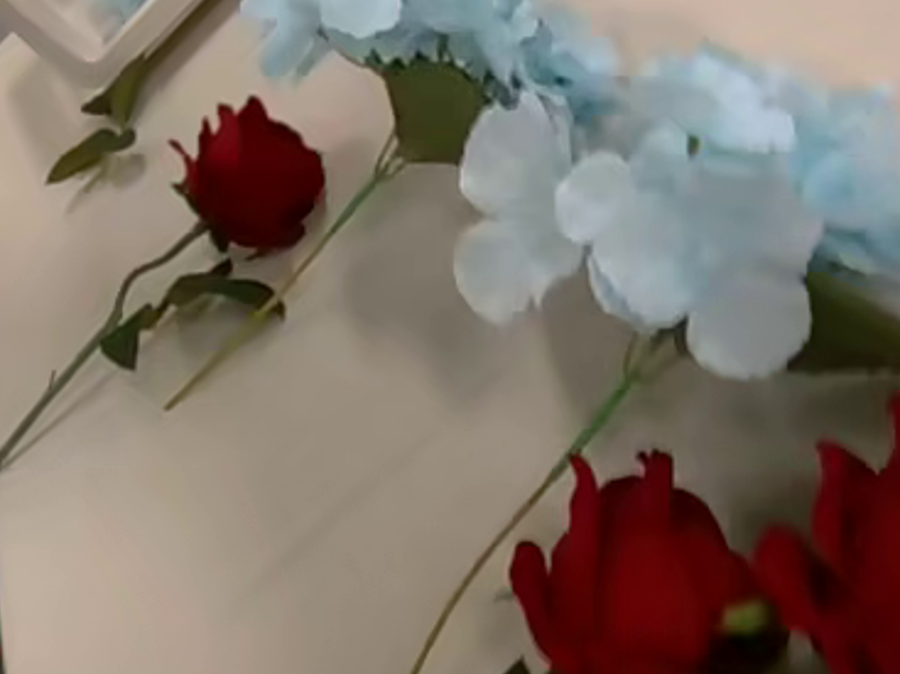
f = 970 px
the blue flower at (734, 253) to the red flower at (633, 611) dist = 9.6 centimetres
depth to the red flower at (633, 611) = 24.9 centimetres
the blue flower at (734, 253) width = 7.1 centimetres
